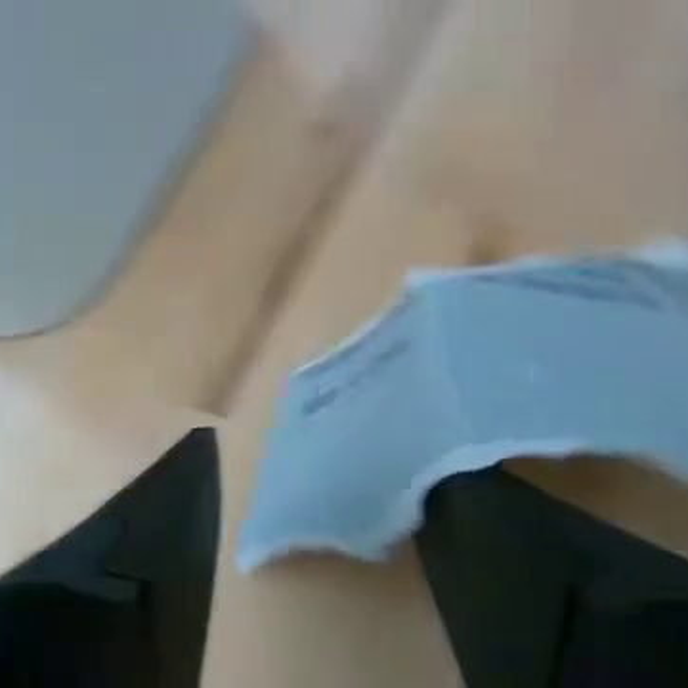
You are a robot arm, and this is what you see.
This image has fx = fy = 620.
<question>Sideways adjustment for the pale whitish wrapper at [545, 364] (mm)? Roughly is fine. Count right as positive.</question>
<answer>34</answer>
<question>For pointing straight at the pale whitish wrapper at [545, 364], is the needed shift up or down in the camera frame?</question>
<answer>up</answer>
